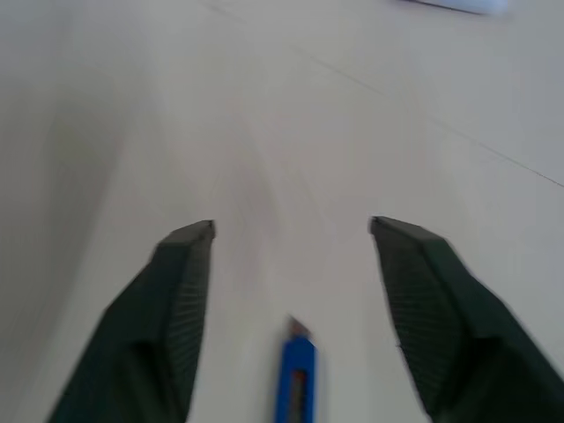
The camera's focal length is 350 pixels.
Q: At what distance from the camera does pixel [283, 204] appear?
a. 16.2 centimetres b. 25.3 centimetres c. 39.5 centimetres
A: a
Q: From this vantage point, how far off is pixel [189, 338]?
a. 0.9 centimetres b. 3.5 centimetres c. 1.7 centimetres d. 7.0 centimetres
A: d
Q: Find the distance between pixel [397, 311] and the camera.
a. 16.8 centimetres b. 8.4 centimetres
A: b
Q: Pixel [319, 63] is how far from the camera?
a. 14.6 centimetres b. 23.9 centimetres c. 8.9 centimetres d. 5.5 centimetres
A: b
Q: Measured from the camera, is pixel [523, 332] farther than pixel [376, 244]?
a. Yes b. No
A: b
Q: what is distance of pixel [389, 245] to the camera
a. 5.3 centimetres b. 8.9 centimetres c. 3.2 centimetres d. 14.9 centimetres
A: b
